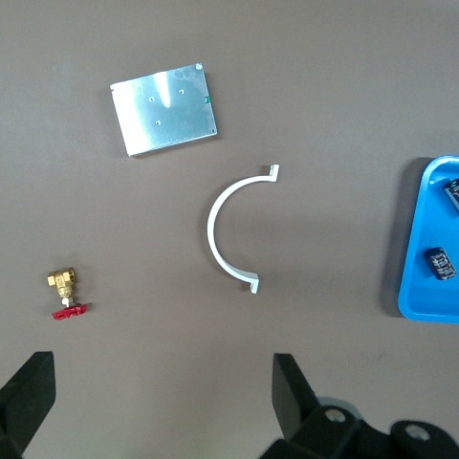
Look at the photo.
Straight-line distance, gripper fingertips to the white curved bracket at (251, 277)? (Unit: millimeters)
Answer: 426
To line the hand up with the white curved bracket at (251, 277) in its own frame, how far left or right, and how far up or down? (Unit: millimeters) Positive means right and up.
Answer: 109, -42
